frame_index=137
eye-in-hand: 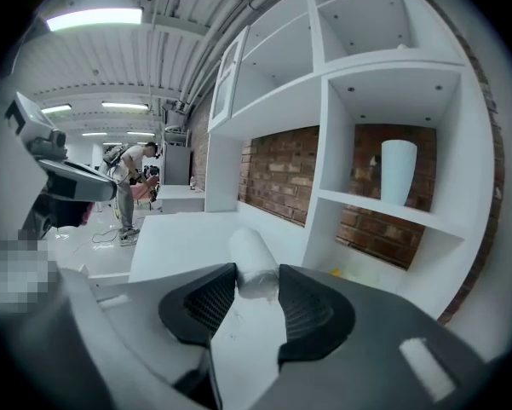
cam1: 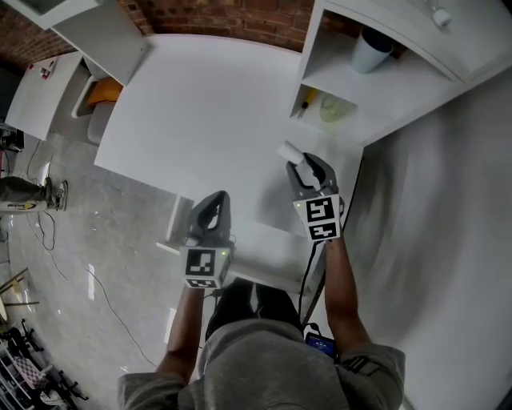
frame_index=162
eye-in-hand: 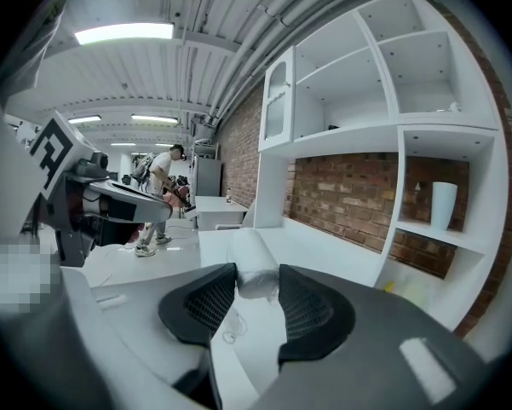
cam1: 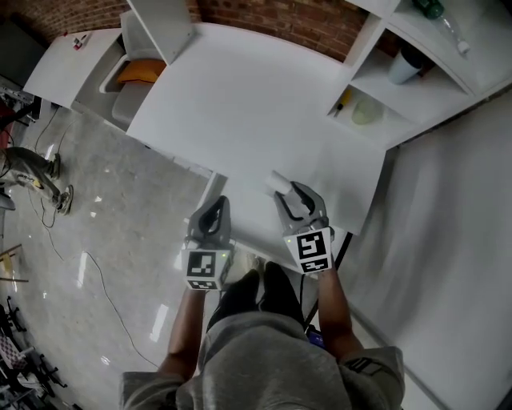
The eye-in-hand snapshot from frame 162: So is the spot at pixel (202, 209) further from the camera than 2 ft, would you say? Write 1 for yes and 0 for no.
1
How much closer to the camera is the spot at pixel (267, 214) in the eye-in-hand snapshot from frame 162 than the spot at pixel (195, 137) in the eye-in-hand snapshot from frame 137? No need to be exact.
5 ft
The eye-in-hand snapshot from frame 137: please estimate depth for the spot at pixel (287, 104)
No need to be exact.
approximately 1 ft
